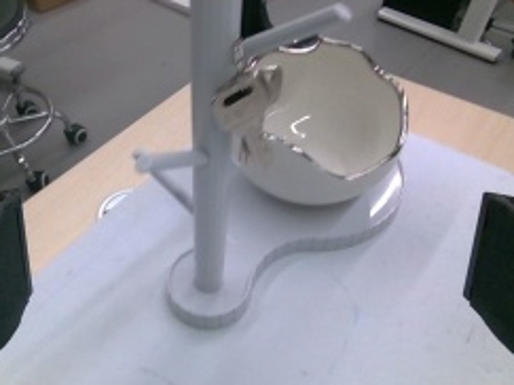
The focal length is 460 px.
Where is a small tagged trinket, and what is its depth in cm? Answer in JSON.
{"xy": [246, 96], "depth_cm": 18.9}
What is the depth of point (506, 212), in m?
0.081
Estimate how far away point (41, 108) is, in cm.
147.4
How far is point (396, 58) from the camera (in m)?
1.753
